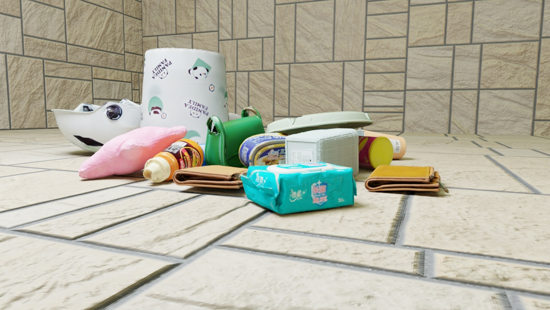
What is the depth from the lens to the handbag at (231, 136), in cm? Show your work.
Opposite edges: (243, 108), (243, 166)
Physical span parallel to the image plane ~ 11.4 cm
Apparent span = 166 - 108 = 58 px
Focal length ~ 390 px
Distance from the camera = focal length * physical span / apparent span = 390 * 11.4 / 58 = 76.7 cm
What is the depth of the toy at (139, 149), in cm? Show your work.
Opposite edges: (78, 173), (186, 130)
Physical span parallel to the image plane ~ 21.6 cm
Apparent span = sqrt((186 - 78)**2 + (173 - 130)**2) = 116 px
Distance from the camera = focal length * physical span / apparent span = 390 * 21.6 / 116 = 72.6 cm
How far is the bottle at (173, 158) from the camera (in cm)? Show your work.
Opposite edges: (143, 175), (202, 148)
Physical span parallel to the image plane ~ 11.3 cm
Apparent span = sqrt((202 - 143)**2 + (175 - 148)**2) = 65 px
Distance from the camera = focal length * physical span / apparent span = 390 * 11.3 / 65 = 67.8 cm
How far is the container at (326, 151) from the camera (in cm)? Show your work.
Opposite edges: (285, 151), (358, 151)
Physical span parallel to the image plane ~ 13.0 cm
Apparent span = 358 - 285 = 73 px
Distance from the camera = focal length * physical span / apparent span = 390 * 13.0 / 73 = 69.5 cm
